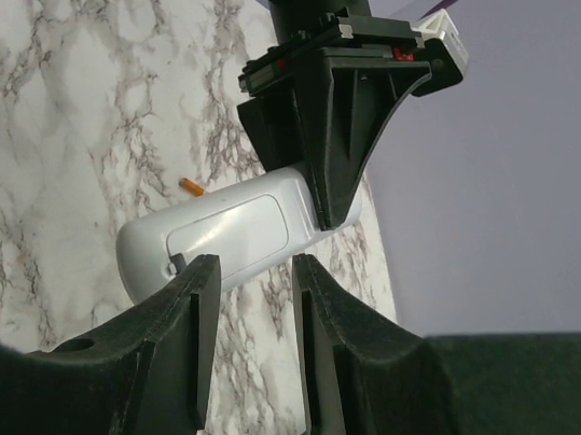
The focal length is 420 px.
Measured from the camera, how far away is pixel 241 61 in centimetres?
61.4

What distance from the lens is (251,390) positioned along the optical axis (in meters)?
0.450

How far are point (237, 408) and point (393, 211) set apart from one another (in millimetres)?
500

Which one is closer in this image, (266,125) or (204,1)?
(266,125)

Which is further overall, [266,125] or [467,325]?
[467,325]

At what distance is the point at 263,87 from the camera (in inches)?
9.00

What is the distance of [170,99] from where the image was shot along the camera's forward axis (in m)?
0.479

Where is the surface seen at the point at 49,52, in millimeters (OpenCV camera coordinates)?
(-222, -152, 374)

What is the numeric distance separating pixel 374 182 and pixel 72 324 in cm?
63.7

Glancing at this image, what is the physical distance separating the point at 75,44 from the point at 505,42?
66.4cm

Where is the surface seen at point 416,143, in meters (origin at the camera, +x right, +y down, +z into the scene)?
(0.235, -0.138, 0.796)

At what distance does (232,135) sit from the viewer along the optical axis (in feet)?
1.799

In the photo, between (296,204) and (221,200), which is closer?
(221,200)

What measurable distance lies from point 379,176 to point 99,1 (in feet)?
1.878

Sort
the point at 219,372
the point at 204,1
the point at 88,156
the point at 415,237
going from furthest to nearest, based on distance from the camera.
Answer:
the point at 415,237 → the point at 204,1 → the point at 219,372 → the point at 88,156

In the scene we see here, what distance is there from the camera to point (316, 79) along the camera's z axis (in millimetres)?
201

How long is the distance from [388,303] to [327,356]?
28.31 inches

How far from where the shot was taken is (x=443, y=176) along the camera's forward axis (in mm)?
757

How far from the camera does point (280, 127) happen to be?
0.239 metres

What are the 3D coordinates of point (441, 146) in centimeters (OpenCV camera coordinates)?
(27.0, -12.7, 76.4)

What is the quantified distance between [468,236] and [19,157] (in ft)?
2.137

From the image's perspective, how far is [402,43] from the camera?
9.63 inches

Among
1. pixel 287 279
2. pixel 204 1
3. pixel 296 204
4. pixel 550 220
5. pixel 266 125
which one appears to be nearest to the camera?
pixel 296 204
